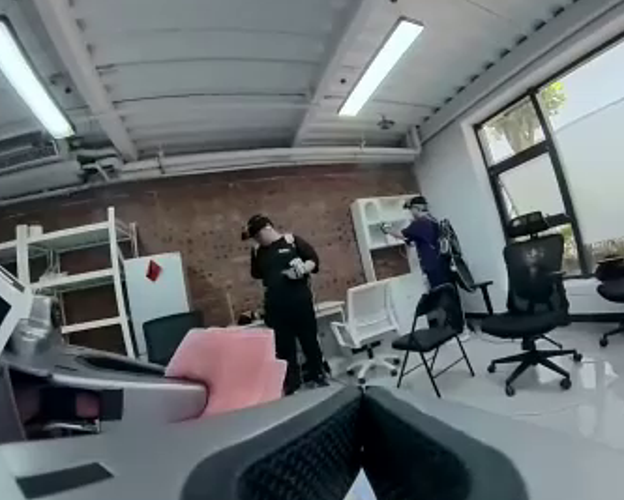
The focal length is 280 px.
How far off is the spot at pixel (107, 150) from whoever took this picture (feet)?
8.7
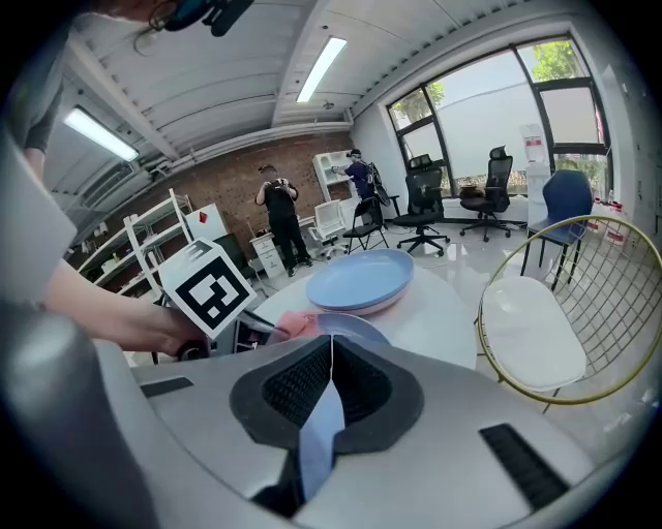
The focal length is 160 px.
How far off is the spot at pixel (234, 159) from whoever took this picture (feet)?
7.7
